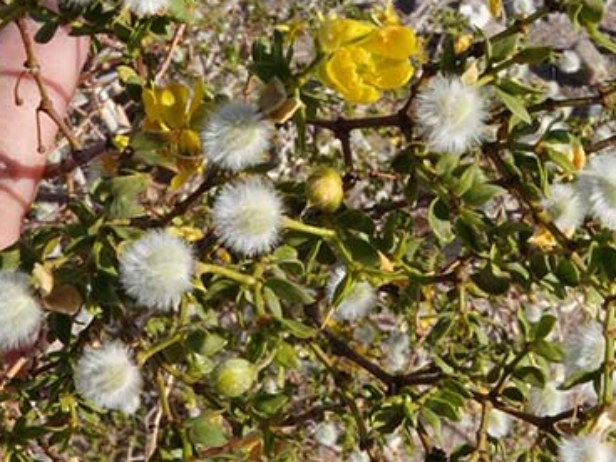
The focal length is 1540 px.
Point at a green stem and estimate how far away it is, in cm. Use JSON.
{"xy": [608, 354], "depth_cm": 23.2}
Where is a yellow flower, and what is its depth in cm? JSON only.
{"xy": [176, 124], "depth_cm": 24.8}
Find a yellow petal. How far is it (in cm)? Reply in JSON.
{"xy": [392, 42], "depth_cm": 23.6}
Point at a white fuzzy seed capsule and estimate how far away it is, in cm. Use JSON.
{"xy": [4, 310], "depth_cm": 24.0}
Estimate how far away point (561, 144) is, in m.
0.245
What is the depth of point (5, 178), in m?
0.332
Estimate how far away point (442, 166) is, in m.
0.237
